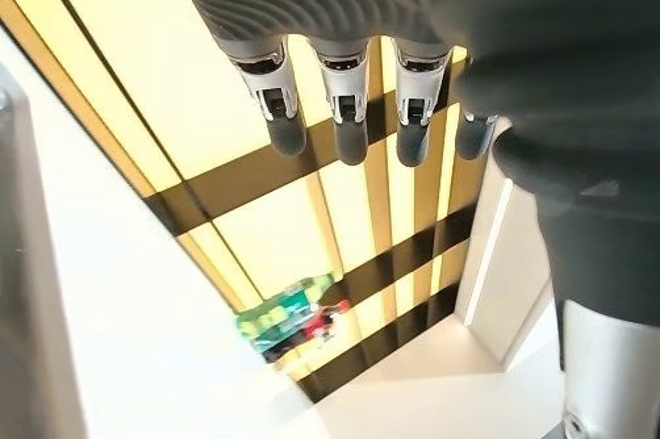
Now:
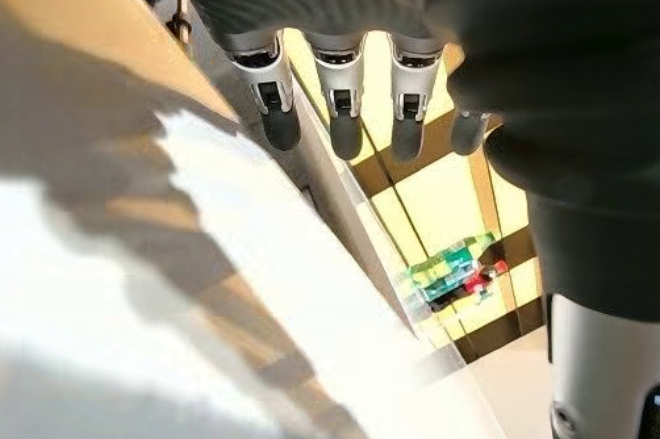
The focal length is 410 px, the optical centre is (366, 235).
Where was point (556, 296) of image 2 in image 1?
on the gripper
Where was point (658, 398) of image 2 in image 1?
on the gripper
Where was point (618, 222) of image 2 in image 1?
on the gripper
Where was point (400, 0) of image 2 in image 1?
on the gripper
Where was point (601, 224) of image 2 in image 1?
on the gripper
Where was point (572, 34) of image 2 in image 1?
on the gripper
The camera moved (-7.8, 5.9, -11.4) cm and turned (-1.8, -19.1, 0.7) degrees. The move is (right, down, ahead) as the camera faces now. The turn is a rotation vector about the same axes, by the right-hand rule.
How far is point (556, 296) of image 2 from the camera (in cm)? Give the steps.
In image 1: it moves with the camera, so can't triangulate
Estimated depth ≈ 8.7 cm
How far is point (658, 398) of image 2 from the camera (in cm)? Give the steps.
In image 1: it moves with the camera, so can't triangulate
Estimated depth ≈ 9.3 cm
